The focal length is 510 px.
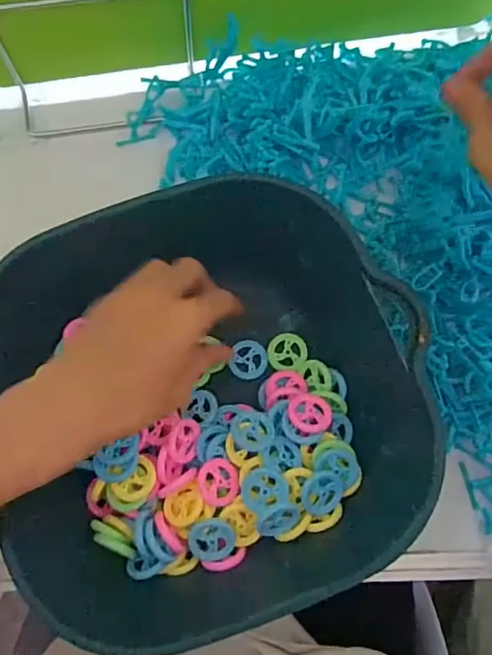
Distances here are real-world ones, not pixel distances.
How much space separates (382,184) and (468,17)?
0.156m

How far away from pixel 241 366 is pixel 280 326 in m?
0.043

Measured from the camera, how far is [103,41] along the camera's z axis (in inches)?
17.85

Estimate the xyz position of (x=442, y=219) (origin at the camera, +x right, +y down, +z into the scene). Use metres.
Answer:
(0.144, -0.079, 0.383)

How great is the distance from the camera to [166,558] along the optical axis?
31.1 centimetres

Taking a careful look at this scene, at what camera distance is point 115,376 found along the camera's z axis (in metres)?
0.261

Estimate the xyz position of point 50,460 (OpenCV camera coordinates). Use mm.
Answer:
(-97, 67, 247)

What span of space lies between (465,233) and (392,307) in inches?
4.52

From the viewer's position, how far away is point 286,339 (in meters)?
0.386

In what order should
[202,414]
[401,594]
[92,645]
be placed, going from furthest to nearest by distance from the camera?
1. [401,594]
2. [202,414]
3. [92,645]

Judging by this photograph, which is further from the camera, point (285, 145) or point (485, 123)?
point (285, 145)

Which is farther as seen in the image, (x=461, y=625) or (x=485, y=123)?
(x=461, y=625)

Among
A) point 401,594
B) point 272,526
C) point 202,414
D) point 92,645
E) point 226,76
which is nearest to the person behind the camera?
point 92,645

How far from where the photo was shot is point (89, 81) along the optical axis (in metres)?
0.458

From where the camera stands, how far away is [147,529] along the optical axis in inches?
12.29

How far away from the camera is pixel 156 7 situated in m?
0.456

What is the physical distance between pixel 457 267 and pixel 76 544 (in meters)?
0.325

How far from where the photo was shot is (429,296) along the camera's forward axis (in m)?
0.378

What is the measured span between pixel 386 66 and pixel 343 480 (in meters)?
0.322

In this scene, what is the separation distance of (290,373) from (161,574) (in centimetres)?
16.1

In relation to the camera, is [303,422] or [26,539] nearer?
[26,539]

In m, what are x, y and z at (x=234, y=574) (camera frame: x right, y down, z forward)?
(-0.008, 0.169, 0.339)

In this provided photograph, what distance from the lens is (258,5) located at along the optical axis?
0.464 meters
